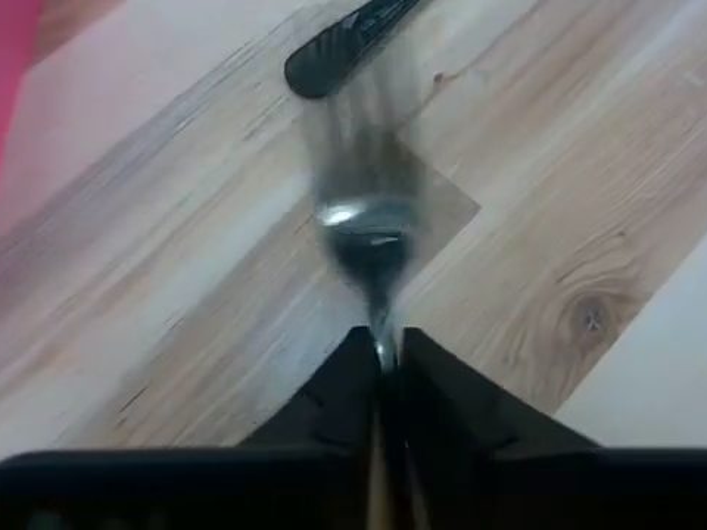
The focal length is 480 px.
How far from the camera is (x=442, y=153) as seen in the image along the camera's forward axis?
0.109 m

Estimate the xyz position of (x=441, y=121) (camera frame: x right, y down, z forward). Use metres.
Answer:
(0.020, -0.033, 0.112)

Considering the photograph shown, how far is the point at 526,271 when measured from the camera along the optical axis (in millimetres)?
100

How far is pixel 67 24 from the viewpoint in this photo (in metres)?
0.130

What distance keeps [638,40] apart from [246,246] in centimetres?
10.4

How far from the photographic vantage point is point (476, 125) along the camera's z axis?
0.111 meters

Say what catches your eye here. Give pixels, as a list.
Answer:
- thin grey fork (366, 234)

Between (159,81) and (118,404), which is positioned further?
(159,81)

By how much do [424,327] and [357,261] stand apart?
2.0 cm

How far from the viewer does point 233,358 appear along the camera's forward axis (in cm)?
10.0

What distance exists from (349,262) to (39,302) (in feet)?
0.236

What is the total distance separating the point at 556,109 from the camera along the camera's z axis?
11.0 centimetres

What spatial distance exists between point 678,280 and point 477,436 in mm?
64

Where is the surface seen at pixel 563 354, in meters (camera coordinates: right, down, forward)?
(0.041, 0.018, 0.095)

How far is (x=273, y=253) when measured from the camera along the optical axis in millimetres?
106

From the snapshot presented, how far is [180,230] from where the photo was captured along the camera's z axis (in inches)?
4.30
